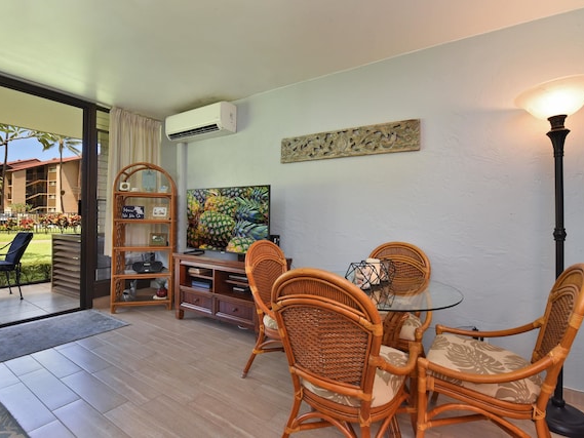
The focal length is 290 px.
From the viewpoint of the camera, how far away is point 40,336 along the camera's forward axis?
2.77 meters

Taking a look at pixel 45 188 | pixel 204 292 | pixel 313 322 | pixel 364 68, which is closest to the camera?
pixel 313 322

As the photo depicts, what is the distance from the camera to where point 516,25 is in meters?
1.91

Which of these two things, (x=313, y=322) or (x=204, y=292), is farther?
(x=204, y=292)

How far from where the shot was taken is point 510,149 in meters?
1.93

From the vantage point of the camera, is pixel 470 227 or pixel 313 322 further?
pixel 470 227

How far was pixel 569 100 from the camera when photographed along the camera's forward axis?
4.99ft

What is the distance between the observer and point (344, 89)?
2.64 m

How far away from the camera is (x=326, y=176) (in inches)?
107

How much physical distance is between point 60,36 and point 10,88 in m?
1.31

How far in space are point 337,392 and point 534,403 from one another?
0.81 meters

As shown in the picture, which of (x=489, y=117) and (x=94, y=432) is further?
(x=489, y=117)

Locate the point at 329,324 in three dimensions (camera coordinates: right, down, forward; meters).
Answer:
(0.14, 0.39, 1.06)

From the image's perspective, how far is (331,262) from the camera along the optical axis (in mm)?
2693

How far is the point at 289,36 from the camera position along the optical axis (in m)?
2.17

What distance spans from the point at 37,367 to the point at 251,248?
183 cm

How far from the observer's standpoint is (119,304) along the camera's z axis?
341cm

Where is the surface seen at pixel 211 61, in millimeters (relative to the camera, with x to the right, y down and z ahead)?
(-692, -1377, 2558)

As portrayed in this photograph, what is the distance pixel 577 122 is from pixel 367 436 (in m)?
2.16

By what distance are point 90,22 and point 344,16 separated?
5.80 feet

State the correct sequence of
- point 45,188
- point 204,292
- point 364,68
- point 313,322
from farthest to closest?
point 45,188 → point 204,292 → point 364,68 → point 313,322

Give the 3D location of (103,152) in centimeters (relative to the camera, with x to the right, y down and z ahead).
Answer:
(-239, -85, 379)

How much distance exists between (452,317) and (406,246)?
61cm
